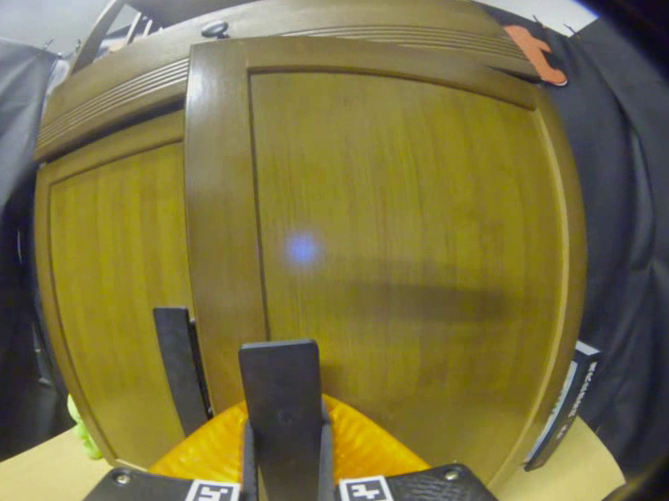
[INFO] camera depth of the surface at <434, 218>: 17.9 cm.
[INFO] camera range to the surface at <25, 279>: 44.3 cm.
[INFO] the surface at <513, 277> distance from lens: 18.8 cm.
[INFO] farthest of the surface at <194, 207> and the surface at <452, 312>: The surface at <452, 312>.
